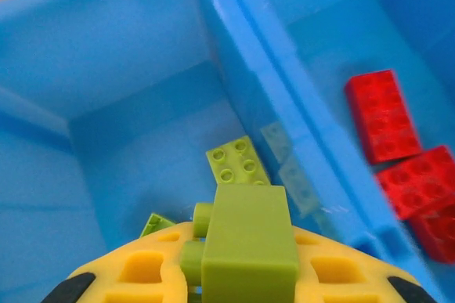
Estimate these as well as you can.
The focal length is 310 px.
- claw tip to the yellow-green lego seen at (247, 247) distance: 30 millimetres.
